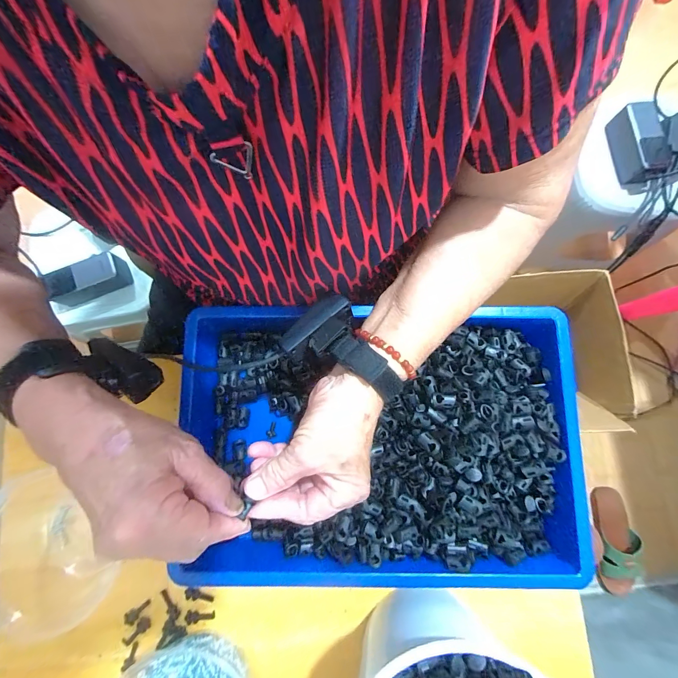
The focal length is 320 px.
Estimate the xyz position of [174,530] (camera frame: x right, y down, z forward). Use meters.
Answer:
(-0.099, 0.115, 0.194)

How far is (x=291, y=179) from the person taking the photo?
0.643 feet

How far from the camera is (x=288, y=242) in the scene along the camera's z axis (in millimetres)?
246

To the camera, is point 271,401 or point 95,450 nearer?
point 95,450

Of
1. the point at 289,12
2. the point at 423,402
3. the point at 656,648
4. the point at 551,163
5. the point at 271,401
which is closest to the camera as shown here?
the point at 289,12

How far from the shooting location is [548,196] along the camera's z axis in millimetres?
234

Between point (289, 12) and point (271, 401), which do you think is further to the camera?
point (271, 401)

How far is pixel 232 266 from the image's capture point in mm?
272

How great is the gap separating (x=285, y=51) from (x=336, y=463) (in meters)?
0.236

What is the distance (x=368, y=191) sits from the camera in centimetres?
20.4

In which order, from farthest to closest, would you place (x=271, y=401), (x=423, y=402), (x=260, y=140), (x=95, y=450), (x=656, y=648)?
(x=656, y=648)
(x=271, y=401)
(x=423, y=402)
(x=95, y=450)
(x=260, y=140)

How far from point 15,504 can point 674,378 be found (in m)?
1.313

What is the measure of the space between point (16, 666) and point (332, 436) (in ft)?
1.515

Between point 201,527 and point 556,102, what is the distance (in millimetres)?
325

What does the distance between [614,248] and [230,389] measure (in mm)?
1082

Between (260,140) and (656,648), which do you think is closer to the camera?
(260,140)

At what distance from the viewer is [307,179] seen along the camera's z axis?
19.0cm

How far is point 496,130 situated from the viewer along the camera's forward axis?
19.2 centimetres

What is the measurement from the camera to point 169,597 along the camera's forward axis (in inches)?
13.08

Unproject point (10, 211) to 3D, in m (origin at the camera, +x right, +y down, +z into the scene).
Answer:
(-0.281, -0.109, 0.276)

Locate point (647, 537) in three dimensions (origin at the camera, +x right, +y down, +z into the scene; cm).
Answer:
(73.9, 47.6, 77.4)

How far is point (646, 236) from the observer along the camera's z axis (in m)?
0.634

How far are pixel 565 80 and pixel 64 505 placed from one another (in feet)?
1.801
